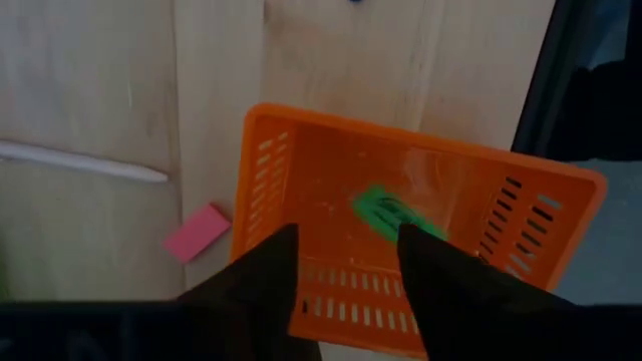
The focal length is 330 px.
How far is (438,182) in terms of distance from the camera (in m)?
0.205

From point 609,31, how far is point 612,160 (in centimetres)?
8.0

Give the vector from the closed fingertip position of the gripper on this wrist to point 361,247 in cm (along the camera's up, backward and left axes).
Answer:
(-2.4, -11.2, -1.6)

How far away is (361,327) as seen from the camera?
0.614ft

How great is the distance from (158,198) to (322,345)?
0.165 metres

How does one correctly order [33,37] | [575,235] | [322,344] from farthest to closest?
[322,344] > [33,37] > [575,235]

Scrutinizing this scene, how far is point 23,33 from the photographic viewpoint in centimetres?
17.3

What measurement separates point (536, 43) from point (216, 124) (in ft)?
0.619

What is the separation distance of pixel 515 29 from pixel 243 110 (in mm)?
159

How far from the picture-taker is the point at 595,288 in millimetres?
243

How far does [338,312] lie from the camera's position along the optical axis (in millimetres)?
192

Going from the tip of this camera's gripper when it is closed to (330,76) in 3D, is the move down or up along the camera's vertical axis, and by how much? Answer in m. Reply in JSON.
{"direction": "up", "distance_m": 0.080}

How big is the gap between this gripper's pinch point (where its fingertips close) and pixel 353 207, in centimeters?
10.2

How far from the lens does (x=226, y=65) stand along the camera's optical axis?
0.181 metres

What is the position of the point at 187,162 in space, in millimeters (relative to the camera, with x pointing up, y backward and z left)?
(13, -200, 84)

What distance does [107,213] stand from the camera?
0.211 m

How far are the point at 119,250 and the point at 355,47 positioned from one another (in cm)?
20.3

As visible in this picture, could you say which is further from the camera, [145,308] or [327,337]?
[327,337]

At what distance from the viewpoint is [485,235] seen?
21.1 centimetres

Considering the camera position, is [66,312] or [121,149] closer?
[66,312]

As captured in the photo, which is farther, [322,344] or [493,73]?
[322,344]

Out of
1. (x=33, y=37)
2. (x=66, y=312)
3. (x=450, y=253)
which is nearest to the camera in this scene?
(x=66, y=312)

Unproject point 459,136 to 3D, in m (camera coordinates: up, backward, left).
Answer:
(0.029, -0.198, -0.084)

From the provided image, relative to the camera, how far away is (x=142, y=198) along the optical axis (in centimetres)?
20.7

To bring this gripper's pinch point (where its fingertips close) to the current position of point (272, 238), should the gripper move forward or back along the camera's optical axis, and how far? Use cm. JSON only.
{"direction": "back", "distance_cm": 1.8}

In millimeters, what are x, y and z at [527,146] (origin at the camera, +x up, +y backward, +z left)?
(23, -203, -128)

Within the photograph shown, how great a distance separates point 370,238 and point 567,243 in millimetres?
107
